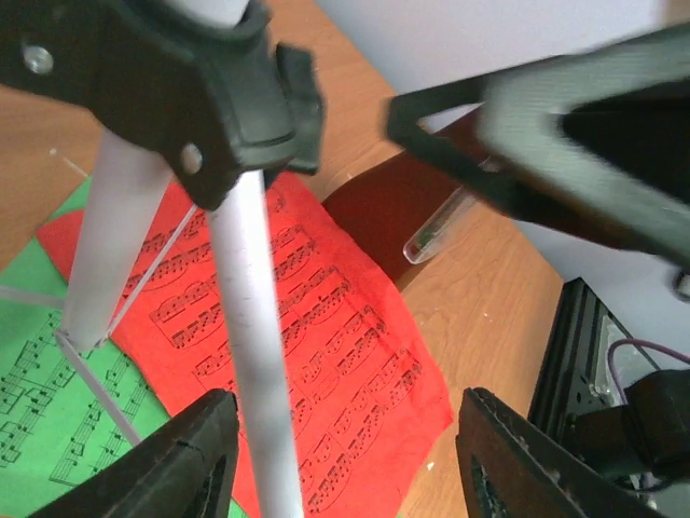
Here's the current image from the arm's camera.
<question>Depth-wise, the point at (599, 445) or the point at (279, 269): which comes first? Use a full sentence.</question>
<answer>Of the point at (599, 445) and the point at (279, 269), the one in front from the camera's view is the point at (279, 269).</answer>
<question>distance from camera to the point at (129, 376)? Use a full sentence.</question>
<answer>The range from the camera to the point at (129, 376) is 250mm.</answer>
<question>The point at (214, 427): less than 42mm from camera? Yes or no?</question>
<answer>No.</answer>
<question>From where the camera stands, is the point at (506, 307) or the point at (450, 62) closer? Use a full sentence.</question>
<answer>Looking at the point at (506, 307) and the point at (450, 62), the camera sits closer to the point at (506, 307).</answer>
<question>How far is the point at (82, 18) from the point at (506, 307)? Use a full sentence.</question>
<answer>The distance from the point at (82, 18) to the point at (506, 307) is 520mm.</answer>
<question>Is the point at (82, 18) less than 50mm from the camera? Yes or no?</question>
<answer>No.</answer>
